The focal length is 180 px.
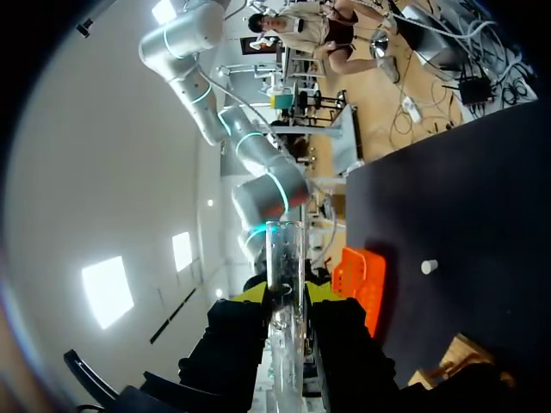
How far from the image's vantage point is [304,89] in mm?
3387

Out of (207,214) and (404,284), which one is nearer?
(404,284)

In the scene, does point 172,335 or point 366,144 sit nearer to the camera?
point 366,144

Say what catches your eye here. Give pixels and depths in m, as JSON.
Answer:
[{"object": "test tube", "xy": [283, 275], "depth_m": 0.100}]

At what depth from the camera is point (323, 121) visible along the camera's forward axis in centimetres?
315.3

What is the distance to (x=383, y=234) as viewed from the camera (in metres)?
0.40

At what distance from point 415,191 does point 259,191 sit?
0.32 m

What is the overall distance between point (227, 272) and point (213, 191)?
2.46m

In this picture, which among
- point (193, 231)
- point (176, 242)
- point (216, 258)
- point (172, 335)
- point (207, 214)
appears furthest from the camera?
point (216, 258)

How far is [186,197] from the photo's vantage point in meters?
3.08

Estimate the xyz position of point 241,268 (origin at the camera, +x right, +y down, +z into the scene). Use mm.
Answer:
(-1301, 1580, 5244)

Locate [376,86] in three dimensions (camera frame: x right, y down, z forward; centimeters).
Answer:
(90.2, -127.0, 129.8)

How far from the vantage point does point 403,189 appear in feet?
1.03

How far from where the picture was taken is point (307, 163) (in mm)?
4518

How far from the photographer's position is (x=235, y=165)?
16.958ft

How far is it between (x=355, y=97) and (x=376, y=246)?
213.9 cm

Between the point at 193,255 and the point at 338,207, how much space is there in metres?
2.85

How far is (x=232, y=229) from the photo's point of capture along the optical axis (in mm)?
5152
